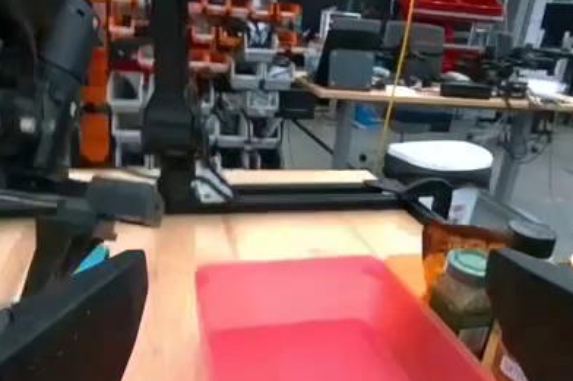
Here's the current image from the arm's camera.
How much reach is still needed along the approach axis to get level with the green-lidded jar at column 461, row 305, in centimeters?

23.1 centimeters along the approach axis.

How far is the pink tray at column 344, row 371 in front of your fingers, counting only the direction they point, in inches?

I'd say 9.3 inches.

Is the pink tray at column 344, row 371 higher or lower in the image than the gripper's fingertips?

The pink tray at column 344, row 371 is lower in the image.

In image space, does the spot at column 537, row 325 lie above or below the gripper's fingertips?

The spot at column 537, row 325 appears below the gripper's fingertips in the frame.

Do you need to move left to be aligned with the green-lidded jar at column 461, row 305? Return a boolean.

False

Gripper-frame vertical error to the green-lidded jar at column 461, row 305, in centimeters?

The gripper should go 17.0 centimeters down.

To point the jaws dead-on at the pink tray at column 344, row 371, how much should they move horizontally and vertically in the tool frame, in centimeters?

Move 5.4 centimeters right and 24.1 centimeters down.

